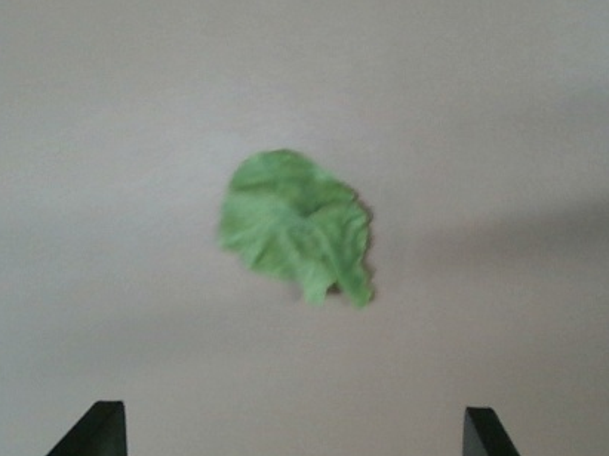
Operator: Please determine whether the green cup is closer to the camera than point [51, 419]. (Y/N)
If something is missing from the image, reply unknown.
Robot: unknown
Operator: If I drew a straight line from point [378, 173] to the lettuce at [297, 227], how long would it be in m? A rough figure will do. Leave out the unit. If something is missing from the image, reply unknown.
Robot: 0.07
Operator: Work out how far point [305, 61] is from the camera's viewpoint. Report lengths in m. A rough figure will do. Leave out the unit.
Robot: 0.39
